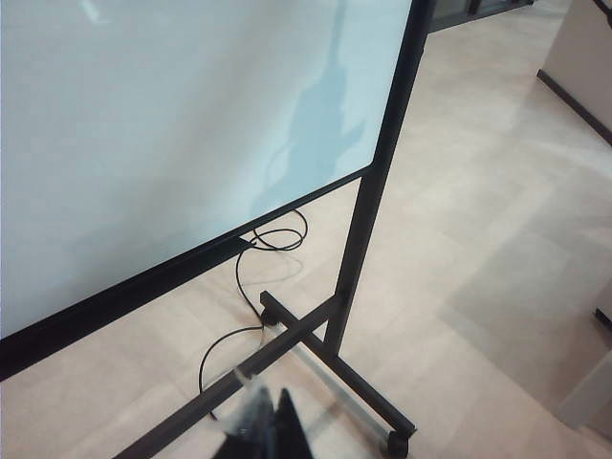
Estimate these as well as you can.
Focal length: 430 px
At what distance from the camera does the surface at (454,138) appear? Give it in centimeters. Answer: about 232.0 cm
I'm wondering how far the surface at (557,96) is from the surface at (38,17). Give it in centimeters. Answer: about 333.7 cm
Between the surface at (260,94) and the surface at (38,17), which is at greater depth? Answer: the surface at (260,94)
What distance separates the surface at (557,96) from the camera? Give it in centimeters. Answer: about 296.2 cm
